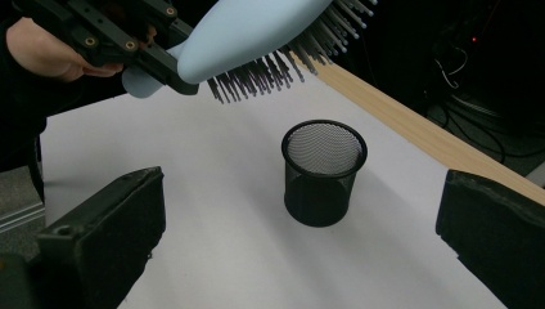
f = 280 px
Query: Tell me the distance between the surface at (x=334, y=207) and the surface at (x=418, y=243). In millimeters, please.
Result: Approx. 107 millimeters
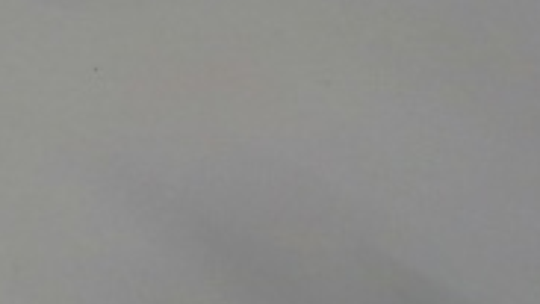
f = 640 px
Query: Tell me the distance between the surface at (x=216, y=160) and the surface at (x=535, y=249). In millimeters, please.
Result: Approx. 92 millimeters
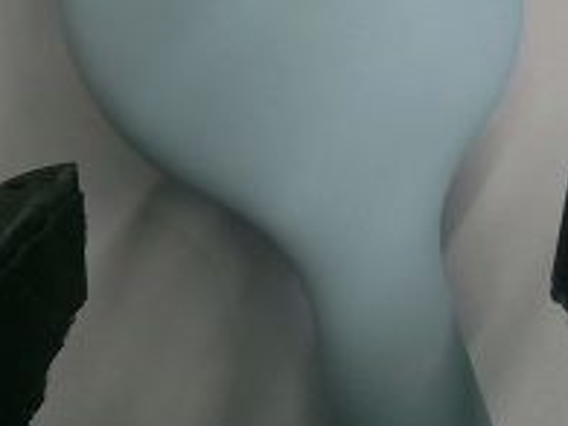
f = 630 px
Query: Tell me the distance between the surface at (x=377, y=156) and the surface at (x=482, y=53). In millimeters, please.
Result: Approx. 23 millimeters
